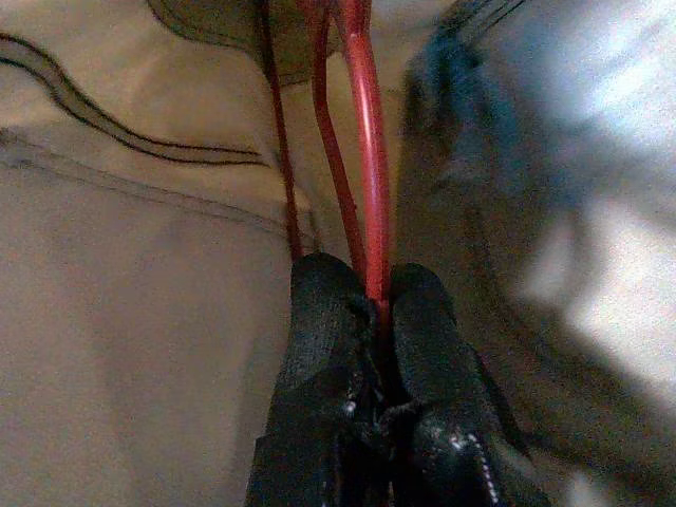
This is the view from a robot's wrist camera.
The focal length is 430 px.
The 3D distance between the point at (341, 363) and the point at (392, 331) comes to 0.012 m.
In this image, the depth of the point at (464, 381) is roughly 0.061 m.
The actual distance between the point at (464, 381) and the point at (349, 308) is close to 0.021 m.
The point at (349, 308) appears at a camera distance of 0.070 m.
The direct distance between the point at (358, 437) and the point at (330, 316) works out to 0.019 m.
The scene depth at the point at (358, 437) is 0.056 m.
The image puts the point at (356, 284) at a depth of 0.077 m.
